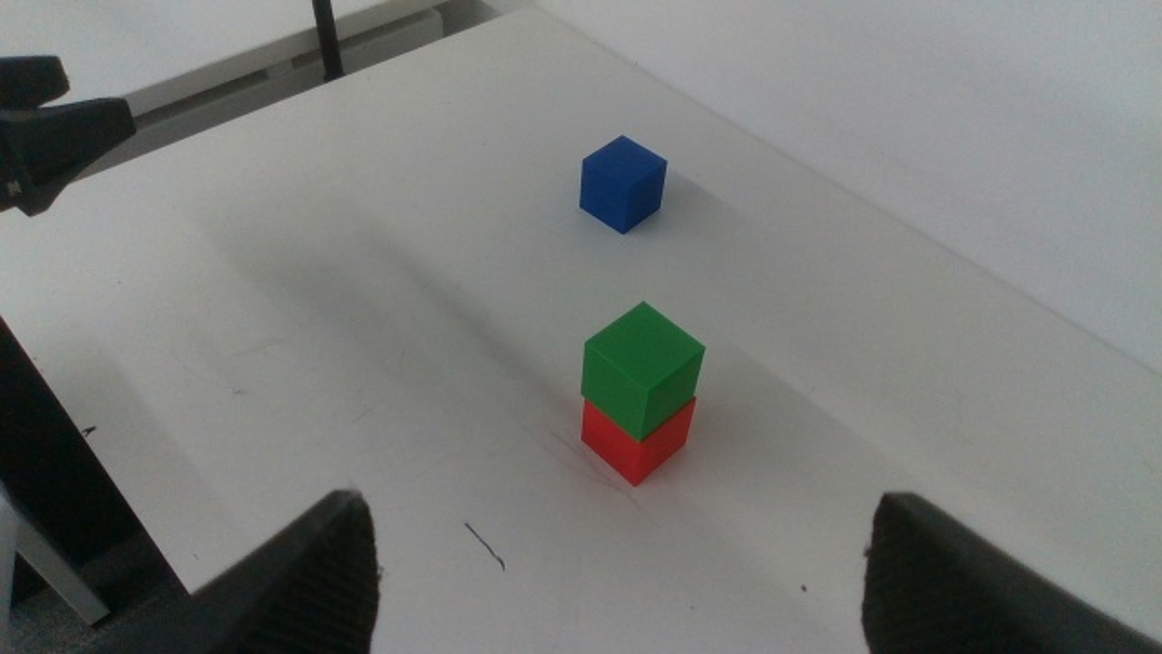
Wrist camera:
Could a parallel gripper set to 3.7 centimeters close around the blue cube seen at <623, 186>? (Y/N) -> N.
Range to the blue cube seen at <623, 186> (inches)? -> Approximately 25.7 inches.
